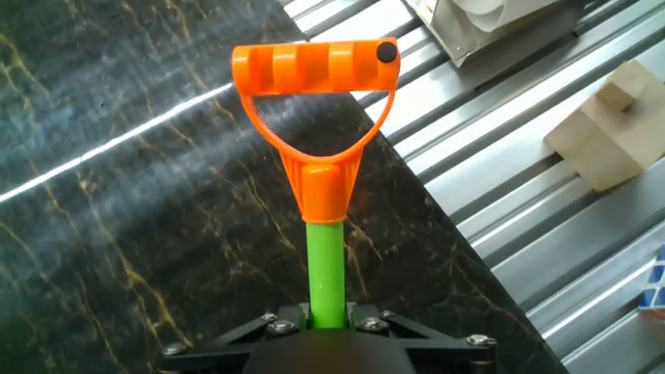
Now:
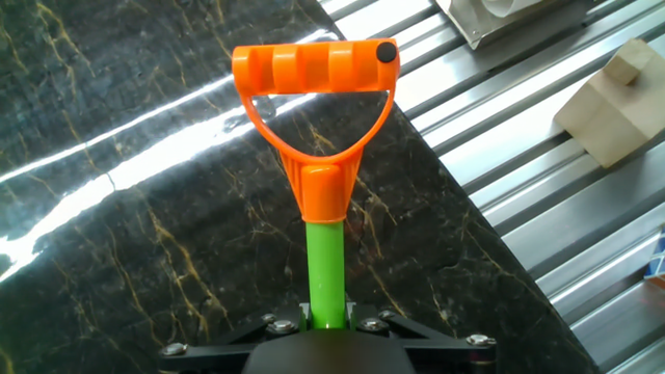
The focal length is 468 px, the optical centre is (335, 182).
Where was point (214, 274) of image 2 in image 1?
[191, 320]
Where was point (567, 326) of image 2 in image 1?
[560, 361]
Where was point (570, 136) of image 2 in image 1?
[561, 158]
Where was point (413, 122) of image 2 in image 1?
[396, 147]
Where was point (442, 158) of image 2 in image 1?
[427, 186]
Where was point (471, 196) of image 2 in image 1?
[458, 226]
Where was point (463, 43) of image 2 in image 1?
[447, 59]
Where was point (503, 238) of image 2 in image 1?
[492, 270]
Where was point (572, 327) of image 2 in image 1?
[564, 363]
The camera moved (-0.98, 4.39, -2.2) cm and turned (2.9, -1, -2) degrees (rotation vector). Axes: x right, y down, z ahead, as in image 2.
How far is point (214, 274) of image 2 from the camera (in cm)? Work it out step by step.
Match in image 1: (191, 320)
Lens distortion: small
Without the rotation = (191, 320) rotated by (-2.9, 1, 2) degrees = (192, 340)
Parallax in y = 340 - 274 = 66 px
Pixels from centre = 340 - 182 = 158 px
Depth = (focal length * move down - pixels from centre * move ahead) / parallax = (468 * 4.39 - 158 * (-2.2)) / 66 = (2054.52 - (-347.6)) / 66 = 2402.12 / 66 = 36.4 cm
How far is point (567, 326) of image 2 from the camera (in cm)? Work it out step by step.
Match in image 1: (560, 361)
Lens distortion: small
Without the rotation = (560, 361) rotated by (-2.9, 1, 2) degrees = (568, 399)
Parallax in y = 399 - 326 = 73 px
Pixels from centre = 399 - 182 = 217 px
Depth = (focal length * move down - pixels from centre * move ahead) / parallax = (468 * 4.39 - 217 * (-2.2)) / 73 = (2054.52 - (-477.4)) / 73 = 2531.92 / 73 = 34.7 cm
